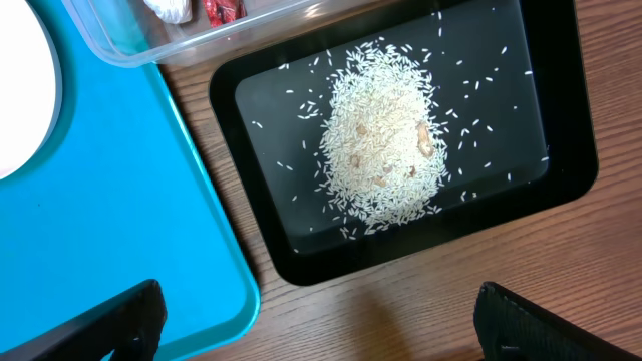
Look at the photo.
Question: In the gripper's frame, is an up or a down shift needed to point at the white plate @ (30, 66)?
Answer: Move up.

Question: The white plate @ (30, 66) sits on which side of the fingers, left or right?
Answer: My answer: left.

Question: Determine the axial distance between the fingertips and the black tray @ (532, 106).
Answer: 0.212 meters from the fingertips.

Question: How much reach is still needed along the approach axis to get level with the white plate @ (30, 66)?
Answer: Roughly 0.199 meters ahead of the tips.

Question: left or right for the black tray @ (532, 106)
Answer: Right!

